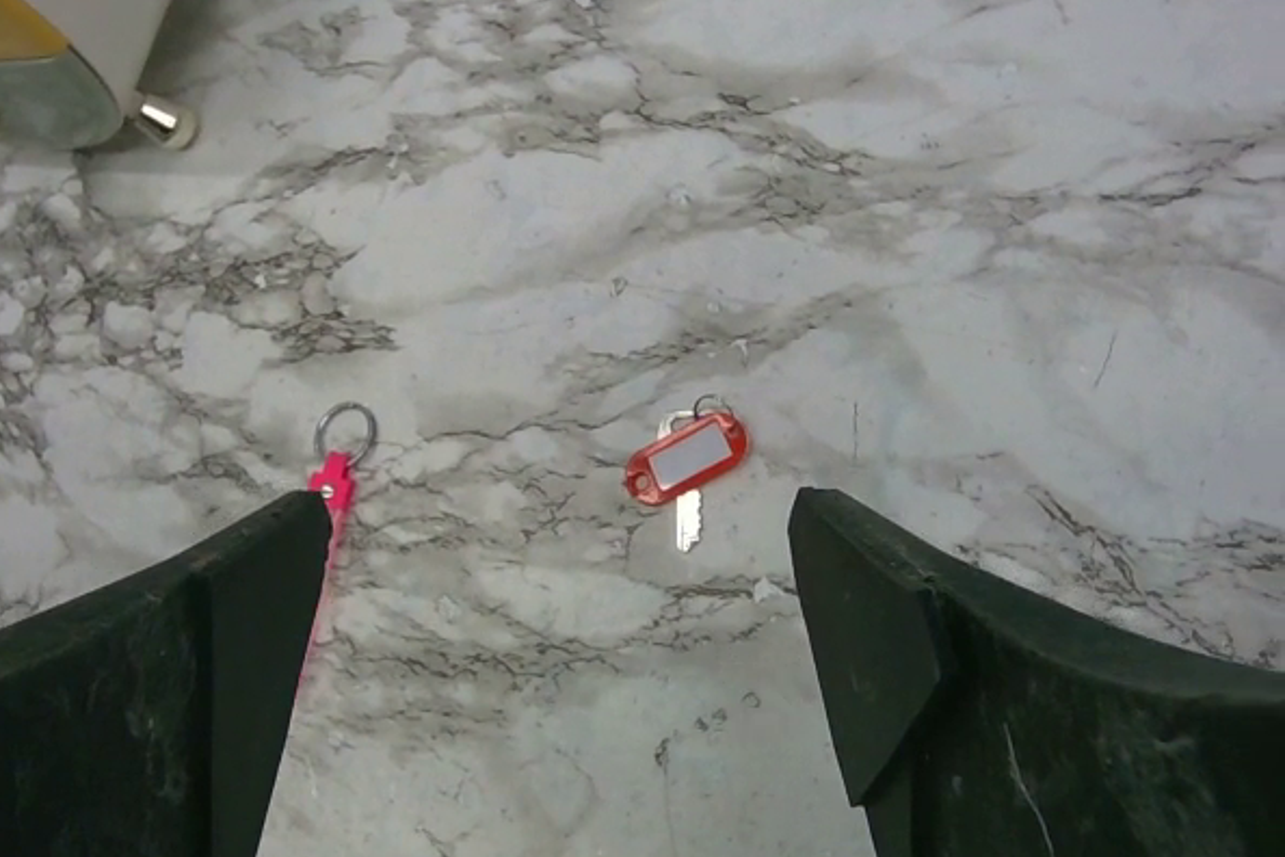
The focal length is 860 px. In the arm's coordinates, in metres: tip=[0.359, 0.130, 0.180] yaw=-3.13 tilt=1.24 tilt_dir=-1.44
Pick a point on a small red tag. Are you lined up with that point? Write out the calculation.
Small red tag: pixel (710, 444)
Spot straight below the gripper: (732, 602)
Error right in the picture ≈ -0.003 m
Error up in the picture ≈ 0.056 m
Picture right, in the arm's axes = (cos(yaw), sin(yaw)) = (cos(-3.13), sin(-3.13)) = (-1.000, -0.012)
Picture up, in the arm's axes = (-sin(yaw), cos(yaw)) = (0.012, -1.000)
Move = error right × picture right + error up × picture up = -0.003 × (-1.000, -0.012) + 0.056 × (0.012, -1.000) = (0.004, -0.056) m
New position = tip + move = (0.359, 0.130) + (0.004, -0.056) = (0.363, 0.074) m
Distance to move = √(0.004² + (-0.056)²) = 0.056 m
Lined up (within 0.02 m)? 0.056 ≥ 0.02, so no
